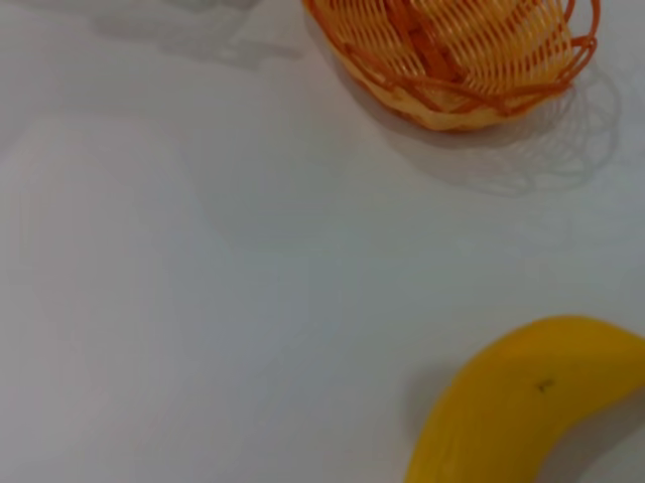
deeper object, the surface at x=17, y=36 vs the surface at x=224, y=218 - the surface at x=17, y=36
the surface at x=66, y=259 depth (from camera) - 27 centimeters
camera-to-surface at x=201, y=50 distance - 33 centimeters
the surface at x=457, y=367 / the surface at x=177, y=273 distance - 12 centimeters
deeper of the surface at x=457, y=367 and the surface at x=621, y=209 - the surface at x=621, y=209
the surface at x=177, y=273 camera distance - 26 centimeters
true distance the surface at x=201, y=50 to the surface at x=224, y=218 - 11 centimeters
